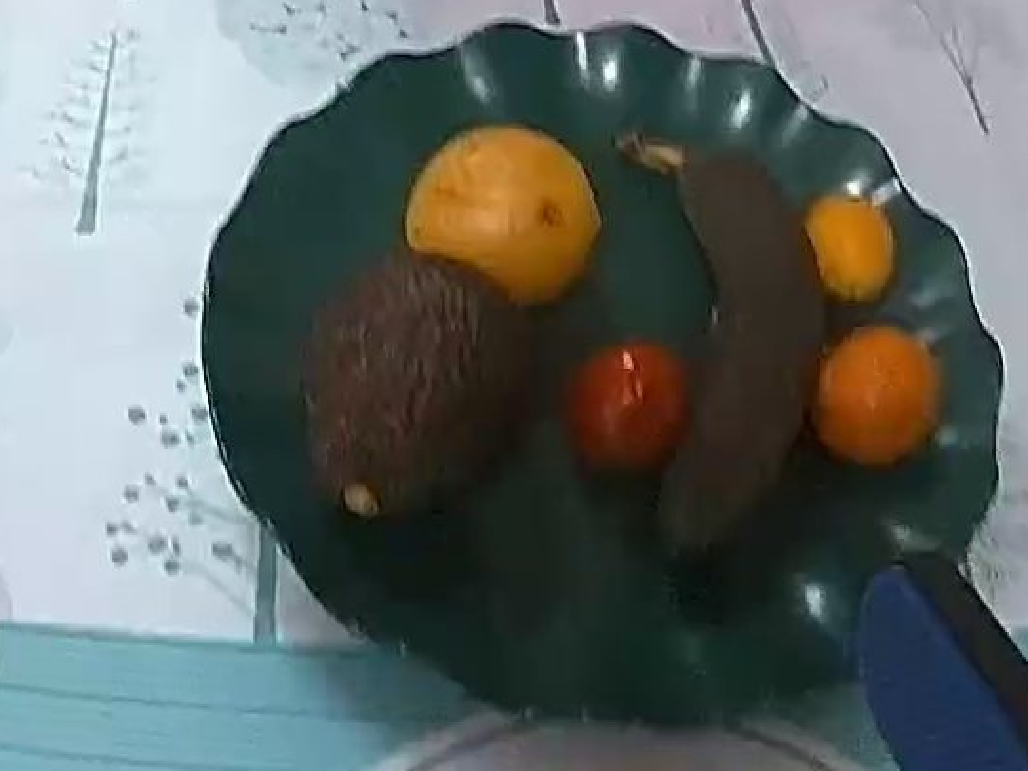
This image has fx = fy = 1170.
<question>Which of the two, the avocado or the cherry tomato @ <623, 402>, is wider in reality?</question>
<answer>the avocado</answer>
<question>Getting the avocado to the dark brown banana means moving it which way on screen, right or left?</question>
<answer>right</answer>
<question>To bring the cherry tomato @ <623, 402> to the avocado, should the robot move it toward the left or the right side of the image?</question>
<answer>left</answer>
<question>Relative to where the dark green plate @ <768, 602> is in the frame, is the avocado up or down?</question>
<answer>up</answer>
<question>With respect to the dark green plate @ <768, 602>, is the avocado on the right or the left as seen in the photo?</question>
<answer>left</answer>
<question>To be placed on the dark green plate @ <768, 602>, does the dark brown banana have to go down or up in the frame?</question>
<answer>down</answer>
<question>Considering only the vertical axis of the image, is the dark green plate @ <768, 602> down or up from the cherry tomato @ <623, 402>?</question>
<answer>down</answer>
